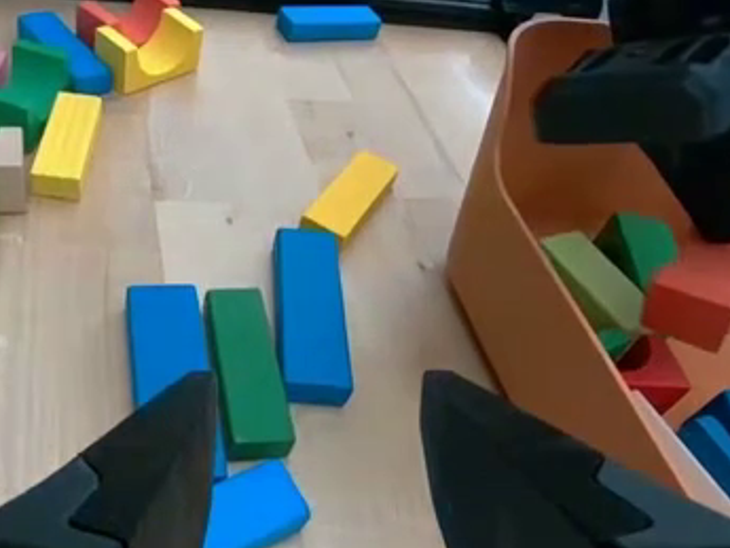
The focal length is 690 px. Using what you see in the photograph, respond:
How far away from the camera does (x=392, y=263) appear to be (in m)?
0.349

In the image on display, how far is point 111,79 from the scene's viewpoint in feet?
1.235

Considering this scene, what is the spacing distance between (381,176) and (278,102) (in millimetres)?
94

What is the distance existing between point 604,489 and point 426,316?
0.260m

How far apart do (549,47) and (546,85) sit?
0.330 ft

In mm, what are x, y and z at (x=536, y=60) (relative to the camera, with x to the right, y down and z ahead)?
(72, -92, 312)

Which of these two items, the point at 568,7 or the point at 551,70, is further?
the point at 568,7

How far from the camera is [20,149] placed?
0.948 feet

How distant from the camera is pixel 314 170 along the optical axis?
1.260ft

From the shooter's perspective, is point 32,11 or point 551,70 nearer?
point 551,70

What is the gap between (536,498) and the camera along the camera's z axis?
7.3 centimetres

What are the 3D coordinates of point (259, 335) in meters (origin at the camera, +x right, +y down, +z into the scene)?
(-0.043, 0.025, 0.275)

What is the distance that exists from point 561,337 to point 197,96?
258 mm

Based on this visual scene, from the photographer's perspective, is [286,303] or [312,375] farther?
[286,303]

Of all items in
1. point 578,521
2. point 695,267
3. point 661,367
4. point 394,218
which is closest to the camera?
point 578,521

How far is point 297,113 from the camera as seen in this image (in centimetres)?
41.8

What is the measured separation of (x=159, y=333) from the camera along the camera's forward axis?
0.261m

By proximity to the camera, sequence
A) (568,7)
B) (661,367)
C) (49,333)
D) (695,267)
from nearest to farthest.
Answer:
(49,333) < (695,267) < (661,367) < (568,7)

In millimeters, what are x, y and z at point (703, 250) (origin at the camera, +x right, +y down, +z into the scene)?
(129, -9, 289)

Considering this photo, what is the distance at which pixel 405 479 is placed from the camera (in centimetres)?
26.6

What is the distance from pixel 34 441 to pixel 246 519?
0.267ft

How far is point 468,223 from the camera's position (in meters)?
0.317

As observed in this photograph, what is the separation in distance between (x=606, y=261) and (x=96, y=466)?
1.020 ft
